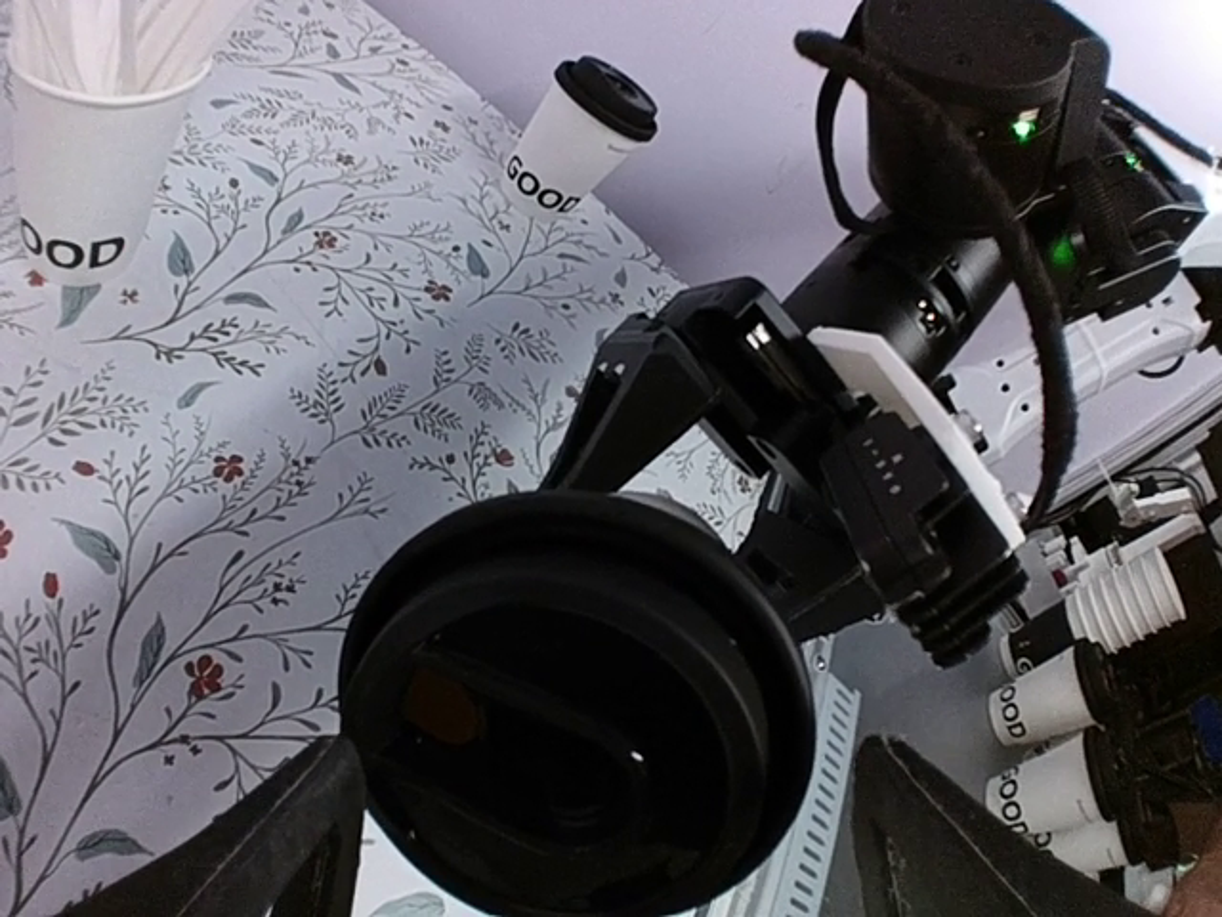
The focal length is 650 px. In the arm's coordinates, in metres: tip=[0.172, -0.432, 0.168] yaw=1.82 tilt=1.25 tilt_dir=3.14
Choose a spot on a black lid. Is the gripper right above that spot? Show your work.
Black lid: pixel (604, 90)
Spot straight below the gripper: (608, 778)
Offset right in the picture ≈ 0.019 m
Offset up in the picture ≈ 0.435 m
Picture right, in the arm's axes = (cos(yaw), sin(yaw)) = (cos(1.82), sin(1.82)) = (-0.247, 0.969)
Picture up, in the arm's axes = (-sin(yaw), cos(yaw)) = (-0.969, -0.247)
Move = offset right × picture right + offset up × picture up = 0.019 × (-0.247, 0.969) + 0.435 × (-0.969, -0.247) = (-0.426, -0.089) m
New position = tip + move = (0.172, -0.432) + (-0.426, -0.089) = (-0.254, -0.521) m
Distance to move = √((-0.426)² + (-0.089)²) = 0.435 m
Lined up (within 0.02 m)? 0.435 ≥ 0.02, so no
